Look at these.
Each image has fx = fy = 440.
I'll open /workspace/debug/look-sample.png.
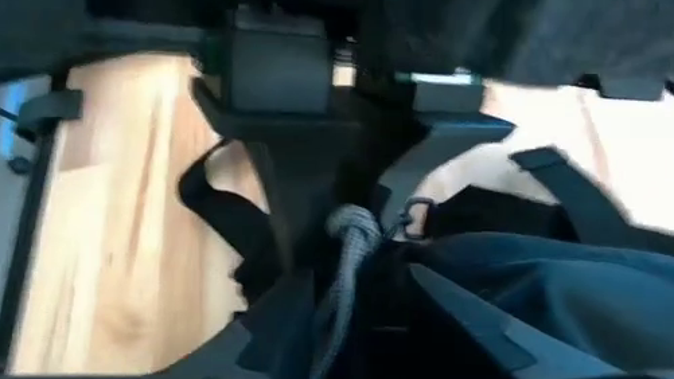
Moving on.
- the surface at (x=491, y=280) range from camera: 5.1 inches
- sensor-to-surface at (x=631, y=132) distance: 9.4 inches
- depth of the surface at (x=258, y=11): 3.3 inches
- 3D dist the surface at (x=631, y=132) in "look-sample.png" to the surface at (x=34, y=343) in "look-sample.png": 14.4 inches
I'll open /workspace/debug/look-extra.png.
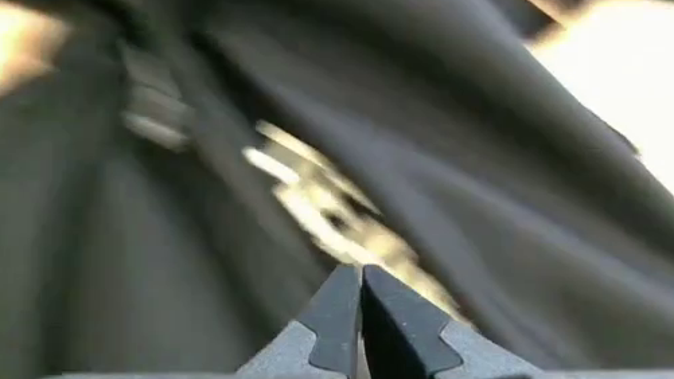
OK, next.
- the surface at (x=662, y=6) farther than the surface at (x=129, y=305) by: 4.0 inches
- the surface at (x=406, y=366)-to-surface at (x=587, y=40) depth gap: 8.0 inches
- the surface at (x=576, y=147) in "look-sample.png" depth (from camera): 9.5 inches
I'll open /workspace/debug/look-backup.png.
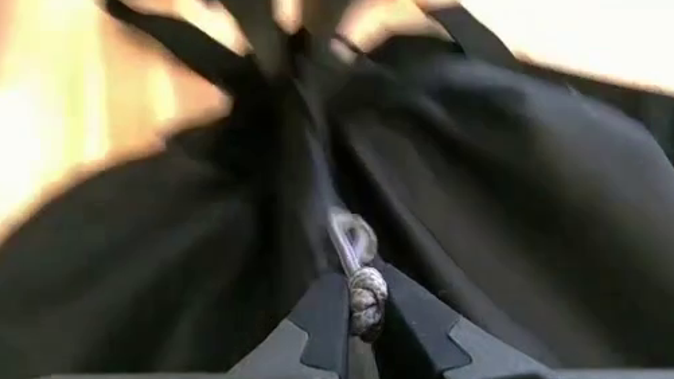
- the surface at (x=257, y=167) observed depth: 9.5 inches
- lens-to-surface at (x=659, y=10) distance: 11.1 inches
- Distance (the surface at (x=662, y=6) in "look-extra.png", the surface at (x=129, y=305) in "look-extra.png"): 13.4 inches
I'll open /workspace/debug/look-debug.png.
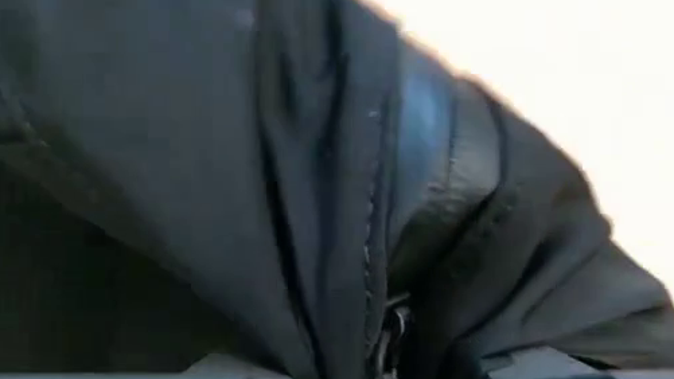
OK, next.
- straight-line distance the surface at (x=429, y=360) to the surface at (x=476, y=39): 6.8 inches
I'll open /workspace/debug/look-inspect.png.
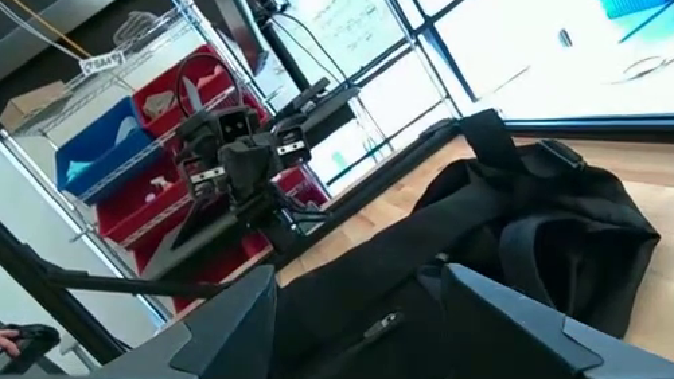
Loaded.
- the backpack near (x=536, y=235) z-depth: 11.5 inches
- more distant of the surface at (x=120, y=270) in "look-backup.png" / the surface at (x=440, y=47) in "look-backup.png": the surface at (x=440, y=47) in "look-backup.png"
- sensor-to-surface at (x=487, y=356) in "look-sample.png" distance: 2.5 inches
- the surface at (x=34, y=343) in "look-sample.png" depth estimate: 10.0 inches
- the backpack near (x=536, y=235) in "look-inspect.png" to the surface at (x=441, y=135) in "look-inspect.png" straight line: 20.7 inches
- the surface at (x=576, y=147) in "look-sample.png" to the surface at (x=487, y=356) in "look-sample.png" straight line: 8.4 inches
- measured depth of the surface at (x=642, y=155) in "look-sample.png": 9.1 inches
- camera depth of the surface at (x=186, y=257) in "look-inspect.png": 38.9 inches
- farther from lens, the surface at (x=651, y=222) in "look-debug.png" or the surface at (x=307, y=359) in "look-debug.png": the surface at (x=651, y=222) in "look-debug.png"
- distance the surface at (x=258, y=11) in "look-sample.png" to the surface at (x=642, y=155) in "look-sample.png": 9.0 inches
